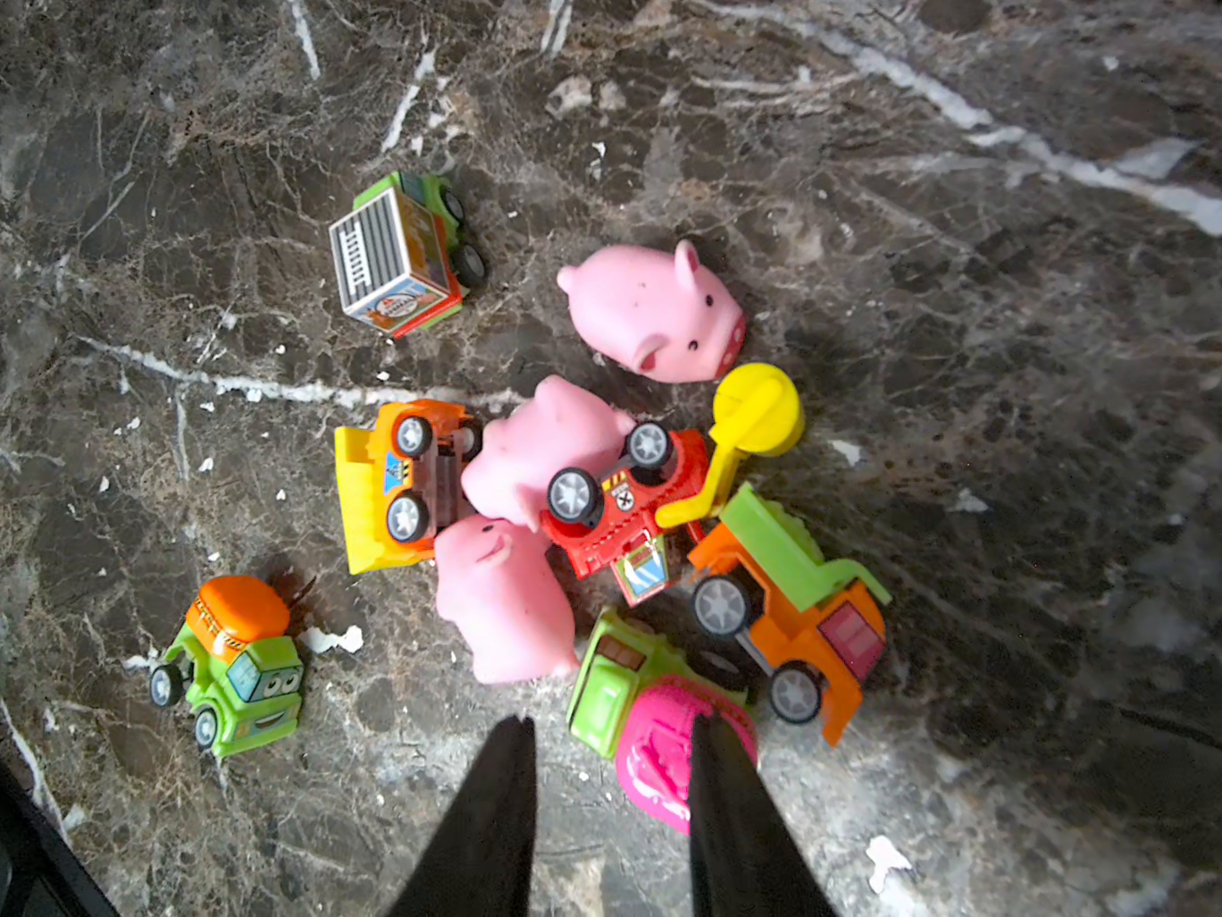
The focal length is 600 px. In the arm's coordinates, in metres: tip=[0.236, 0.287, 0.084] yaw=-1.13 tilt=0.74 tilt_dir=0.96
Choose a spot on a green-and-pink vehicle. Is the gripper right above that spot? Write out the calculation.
Green-and-pink vehicle: at (644, 700)
Going straight down, the gripper lands at: (711, 650)
Gap right in the image ≈ -0.010 m
Gap up in the image ≈ -0.006 m
Image right, in the arm's axes = (cos(yaw), sin(yaw)) = (cos(-1.13), sin(-1.13)) = (0.427, -0.904)
Image up, in the arm's axes = (-sin(yaw), cos(yaw)) = (0.904, 0.427)
Move = gap right · image right + gap up · image up = -0.010 · (0.427, -0.904) + (-0.006) · (0.904, 0.427) = (-0.010, 0.006) m
New position = tip + move = (0.236, 0.287) + (-0.010, 0.006) = (0.226, 0.293) m
Distance to move = √((-0.010)² + 0.006²) = 0.012 m
Lined up (within 0.02 m)? 0.012 < 0.02, so yes
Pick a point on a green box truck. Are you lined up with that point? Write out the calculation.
Green box truck: at (404, 252)
Going straight down, the gripper lands at: (711, 650)
Gap right in the image ≈ -0.078 m
Gap up in the image ≈ 0.099 m
Image right, in the arm's axes = (cos(yaw), sin(yaw)) = (cos(-1.13), sin(-1.13)) = (0.427, -0.904)
Image up, in the arm's axes = (-sin(yaw), cos(yaw)) = (0.904, 0.427)
Move = gap right · image right + gap up · image up = -0.078 · (0.427, -0.904) + 0.099 · (0.904, 0.427) = (0.056, 0.113) m
New position = tip + move = (0.236, 0.287) + (0.056, 0.113) = (0.292, 0.400) m
Distance to move = √(0.056² + 0.113²) = 0.126 m
Lined up (within 0.02 m)? 0.126 ≥ 0.02, so no
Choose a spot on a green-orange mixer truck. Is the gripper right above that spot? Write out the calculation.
Green-orange mixer truck: at (236, 660)
Going straight down, the gripper lands at: (711, 650)
Gap right in the image ≈ -0.154 m
Gap up in the image ≈ -0.014 m
Image right, in the arm's axes = (cos(yaw), sin(yaw)) = (cos(-1.13), sin(-1.13)) = (0.427, -0.904)
Image up, in the arm's axes = (-sin(yaw), cos(yaw)) = (0.904, 0.427)
Move = gap right · image right + gap up · image up = -0.154 · (0.427, -0.904) + (-0.014) · (0.904, 0.427) = (-0.078, 0.133) m
New position = tip + move = (0.236, 0.287) + (-0.078, 0.133) = (0.158, 0.420) m
Distance to move = √((-0.078)² + 0.133²) = 0.154 m
Lined up (within 0.02 m)? 0.154 ≥ 0.02, so no
